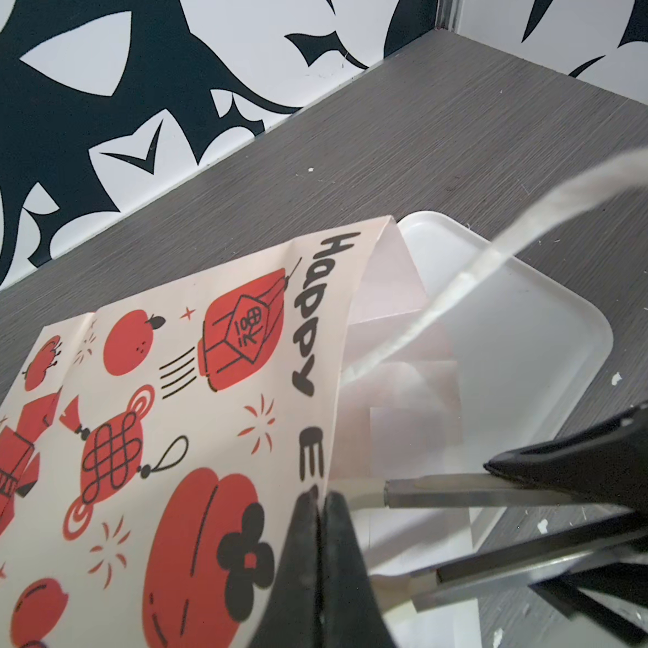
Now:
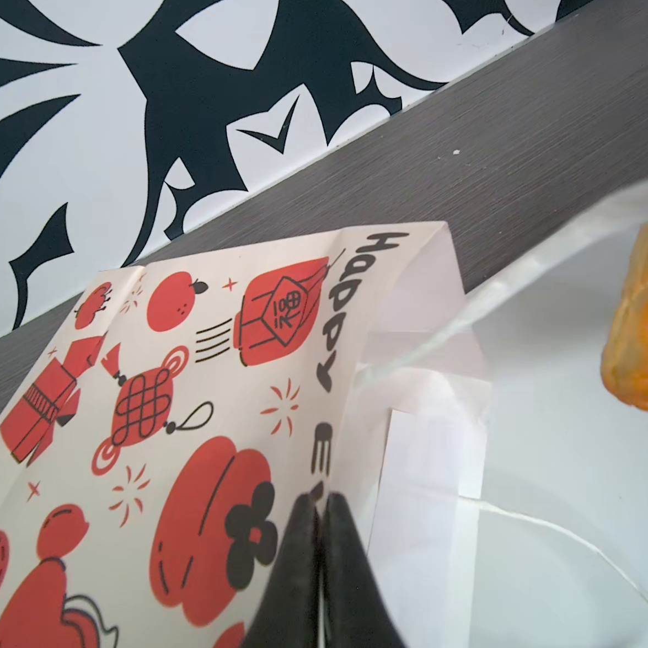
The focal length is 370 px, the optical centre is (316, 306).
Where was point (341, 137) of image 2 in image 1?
[210, 156]
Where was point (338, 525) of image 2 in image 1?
on the gripper
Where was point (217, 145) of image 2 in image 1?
[80, 169]
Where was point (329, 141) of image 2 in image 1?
[199, 161]
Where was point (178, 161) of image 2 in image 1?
[38, 186]
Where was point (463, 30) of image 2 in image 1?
[309, 63]
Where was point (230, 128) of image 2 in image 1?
[93, 151]
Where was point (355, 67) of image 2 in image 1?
[215, 93]
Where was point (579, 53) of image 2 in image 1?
[400, 87]
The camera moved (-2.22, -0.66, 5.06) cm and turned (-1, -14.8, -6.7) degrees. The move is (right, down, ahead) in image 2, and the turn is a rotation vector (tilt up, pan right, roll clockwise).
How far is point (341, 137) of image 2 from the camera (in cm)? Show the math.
Match in image 1: (210, 156)
Lens distortion: small, but non-square pixels can throw off triangulation
Depth by eye ≈ 50.3 cm
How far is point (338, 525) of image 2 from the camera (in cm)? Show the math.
Match in image 1: it moves with the camera, so can't triangulate
Depth by eye ≈ 8.0 cm
